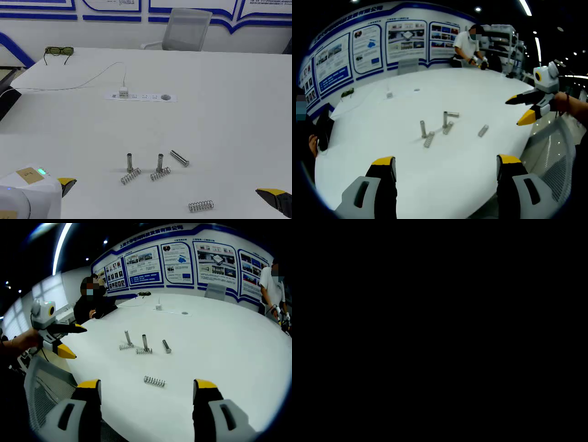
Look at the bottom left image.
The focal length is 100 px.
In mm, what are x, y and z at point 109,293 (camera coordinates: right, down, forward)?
(-1632, -1791, 3558)

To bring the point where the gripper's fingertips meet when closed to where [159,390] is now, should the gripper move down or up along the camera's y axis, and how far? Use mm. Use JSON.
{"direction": "down", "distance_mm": 64}

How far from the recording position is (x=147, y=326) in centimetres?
45.7

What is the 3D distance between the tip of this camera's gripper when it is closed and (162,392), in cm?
9.6

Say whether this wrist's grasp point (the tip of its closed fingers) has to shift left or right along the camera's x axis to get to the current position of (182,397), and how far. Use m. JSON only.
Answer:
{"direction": "right", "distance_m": 0.071}

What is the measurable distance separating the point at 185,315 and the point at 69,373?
2.060 ft

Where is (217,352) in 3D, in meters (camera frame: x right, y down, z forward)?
(0.229, 0.055, 0.252)

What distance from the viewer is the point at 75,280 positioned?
3034 millimetres

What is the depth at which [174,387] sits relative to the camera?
194 millimetres

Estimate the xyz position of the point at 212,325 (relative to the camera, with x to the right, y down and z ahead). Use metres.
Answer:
(0.318, -0.053, 0.390)

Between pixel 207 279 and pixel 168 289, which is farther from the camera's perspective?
pixel 168 289

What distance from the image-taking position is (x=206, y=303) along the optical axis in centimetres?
68.8

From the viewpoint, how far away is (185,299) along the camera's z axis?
823 mm

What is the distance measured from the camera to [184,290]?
1962 mm

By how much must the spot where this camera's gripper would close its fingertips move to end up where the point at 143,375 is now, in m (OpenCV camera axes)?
(-0.015, 0.043, 0.111)

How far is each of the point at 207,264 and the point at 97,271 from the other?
13.877 ft

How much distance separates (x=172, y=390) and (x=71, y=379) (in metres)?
0.325

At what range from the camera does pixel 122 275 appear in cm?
266.1

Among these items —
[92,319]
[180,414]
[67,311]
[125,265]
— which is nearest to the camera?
[180,414]

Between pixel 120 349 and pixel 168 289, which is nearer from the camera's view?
pixel 120 349

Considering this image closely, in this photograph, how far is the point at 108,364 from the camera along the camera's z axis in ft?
0.922

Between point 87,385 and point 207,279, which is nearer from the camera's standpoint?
point 87,385

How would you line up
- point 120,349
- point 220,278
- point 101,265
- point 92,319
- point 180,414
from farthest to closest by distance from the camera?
point 101,265, point 220,278, point 92,319, point 120,349, point 180,414

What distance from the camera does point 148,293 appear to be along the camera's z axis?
3.607ft

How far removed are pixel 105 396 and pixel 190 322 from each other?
0.453m

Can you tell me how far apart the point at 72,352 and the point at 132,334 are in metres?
0.274

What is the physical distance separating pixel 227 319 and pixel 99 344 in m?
0.691
